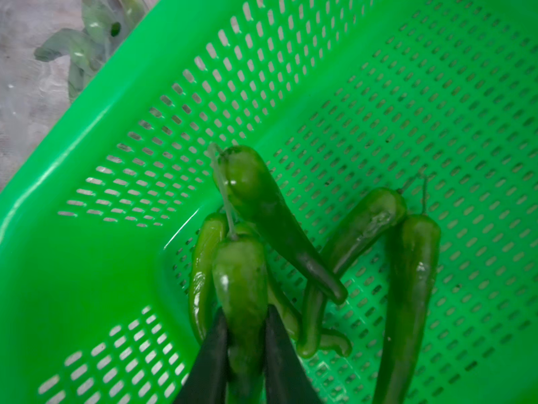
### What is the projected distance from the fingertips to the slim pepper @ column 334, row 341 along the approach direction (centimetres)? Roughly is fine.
Still 2 cm.

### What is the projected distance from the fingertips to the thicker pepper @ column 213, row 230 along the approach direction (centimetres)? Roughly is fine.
Still 6 cm.

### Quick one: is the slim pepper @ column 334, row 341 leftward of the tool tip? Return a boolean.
False

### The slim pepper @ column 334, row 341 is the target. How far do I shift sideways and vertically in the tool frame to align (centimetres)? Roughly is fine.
Go 5 cm right and 5 cm down.

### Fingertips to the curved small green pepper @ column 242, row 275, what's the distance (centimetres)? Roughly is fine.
I estimate 3 cm.

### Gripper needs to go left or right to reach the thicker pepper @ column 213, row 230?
Confirmed: left.

